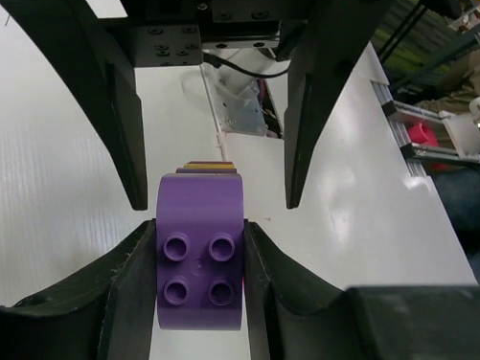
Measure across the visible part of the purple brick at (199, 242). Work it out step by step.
True span ≈ 5.9 cm
Endpoints: (199, 174), (199, 328)
Span in pixels = 328 − 174 = 154 px
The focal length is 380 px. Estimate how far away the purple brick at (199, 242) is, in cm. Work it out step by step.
Distance from the camera = focal length × true span / span in pixels = 380 × 5.9 / 154 = 14.6 cm
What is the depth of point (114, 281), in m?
0.089
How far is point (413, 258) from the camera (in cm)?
65.1
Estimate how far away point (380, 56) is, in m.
3.011
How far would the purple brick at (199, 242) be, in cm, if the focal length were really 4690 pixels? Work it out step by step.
Distance from the camera = focal length × true span / span in pixels = 4690 × 5.9 / 154 = 179.7 cm
